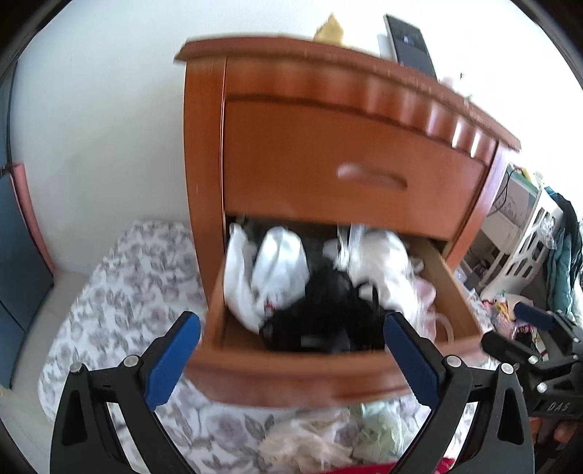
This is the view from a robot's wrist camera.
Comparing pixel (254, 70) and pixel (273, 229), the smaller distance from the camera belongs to pixel (254, 70).
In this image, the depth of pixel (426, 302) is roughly 28.6 centimeters.
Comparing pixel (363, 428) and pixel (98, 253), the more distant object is pixel (98, 253).
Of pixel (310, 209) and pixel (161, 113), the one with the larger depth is pixel (161, 113).
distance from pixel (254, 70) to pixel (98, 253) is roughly 113.5 centimeters
